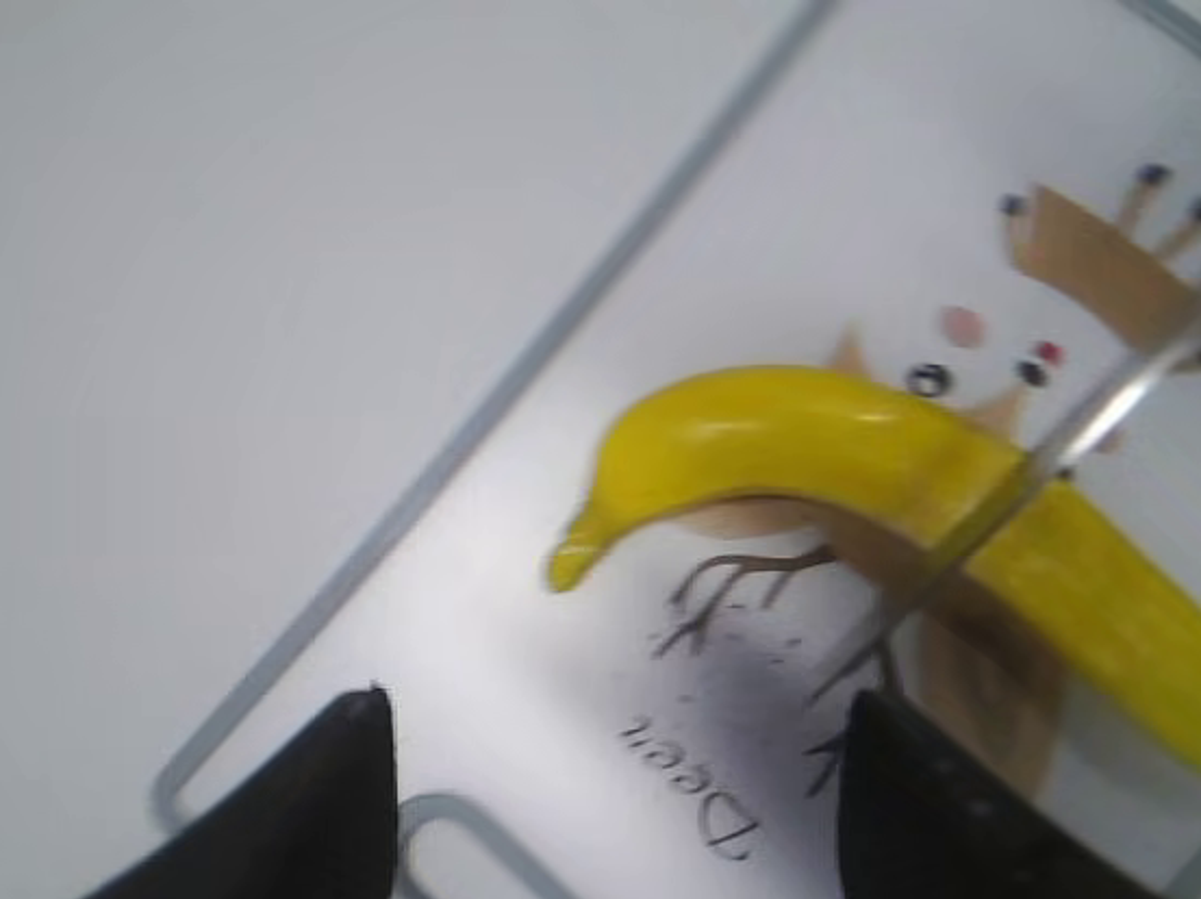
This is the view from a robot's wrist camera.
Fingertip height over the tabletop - 0.186 metres
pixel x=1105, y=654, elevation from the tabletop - 0.030 metres
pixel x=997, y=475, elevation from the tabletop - 0.028 metres
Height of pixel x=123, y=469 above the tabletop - 0.000 metres
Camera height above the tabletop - 0.307 metres
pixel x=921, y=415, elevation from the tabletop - 0.027 metres
